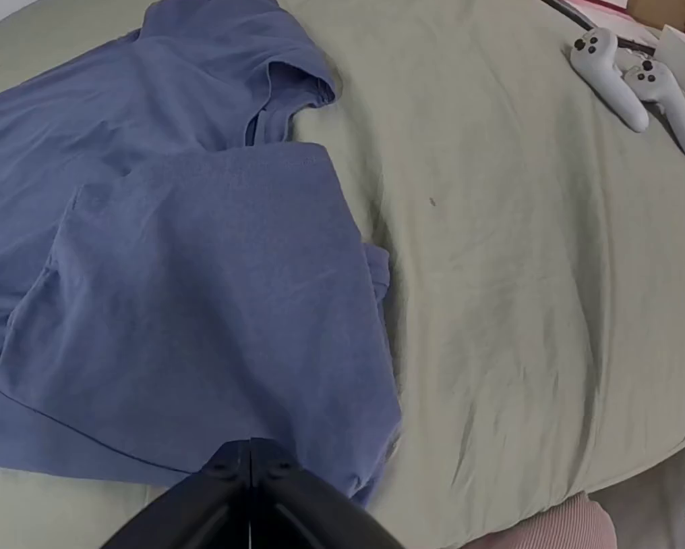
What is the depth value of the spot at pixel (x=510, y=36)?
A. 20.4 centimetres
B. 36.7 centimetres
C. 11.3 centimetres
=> B
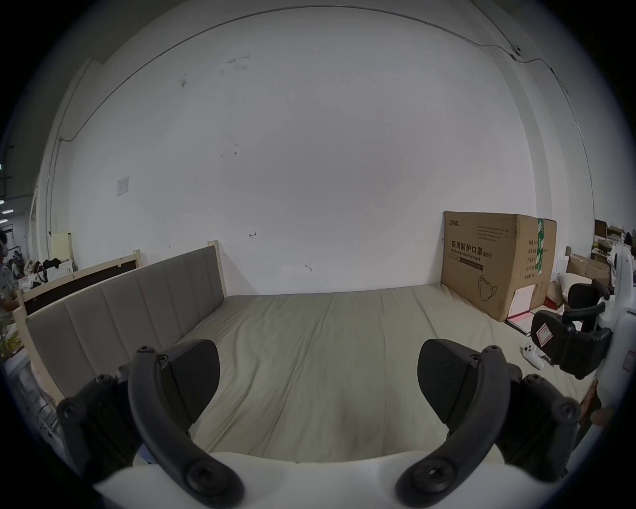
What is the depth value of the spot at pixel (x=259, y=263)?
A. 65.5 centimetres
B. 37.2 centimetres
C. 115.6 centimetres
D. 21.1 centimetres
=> C
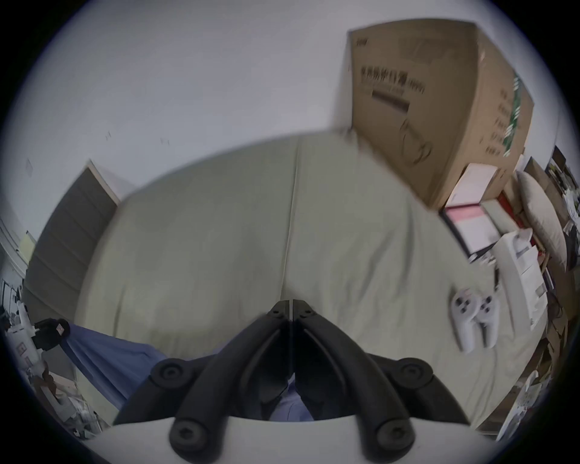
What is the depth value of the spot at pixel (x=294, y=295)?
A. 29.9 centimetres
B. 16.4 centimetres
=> A
